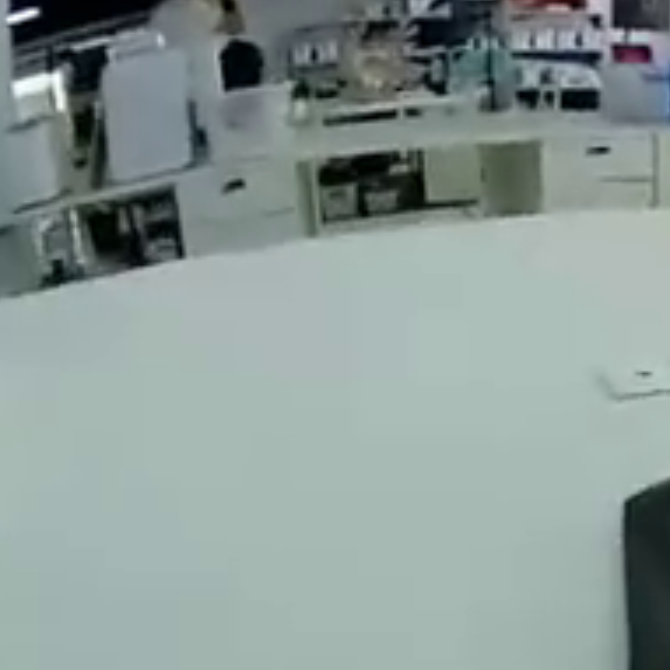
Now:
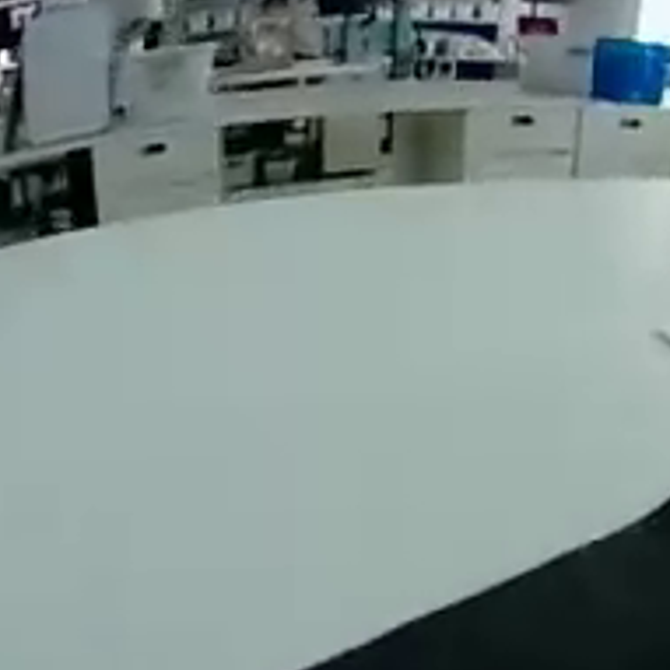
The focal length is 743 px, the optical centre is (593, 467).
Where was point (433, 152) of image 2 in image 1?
[517, 182]
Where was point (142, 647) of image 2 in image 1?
[42, 642]
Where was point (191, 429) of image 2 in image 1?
[141, 465]
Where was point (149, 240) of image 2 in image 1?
[179, 284]
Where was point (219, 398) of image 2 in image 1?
[174, 437]
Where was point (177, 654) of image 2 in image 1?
[63, 650]
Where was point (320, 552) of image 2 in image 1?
[194, 576]
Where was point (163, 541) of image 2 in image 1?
[85, 560]
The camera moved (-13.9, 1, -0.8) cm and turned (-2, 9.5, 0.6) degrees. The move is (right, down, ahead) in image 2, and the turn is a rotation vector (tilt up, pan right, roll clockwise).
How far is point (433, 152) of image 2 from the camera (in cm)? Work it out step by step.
In image 1: (517, 182)
Lens distortion: too large to triangulate
Depth: about 244.7 cm
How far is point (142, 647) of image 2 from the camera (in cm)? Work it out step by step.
In image 1: (42, 642)
Lens distortion: too large to triangulate
Depth: about 24.9 cm
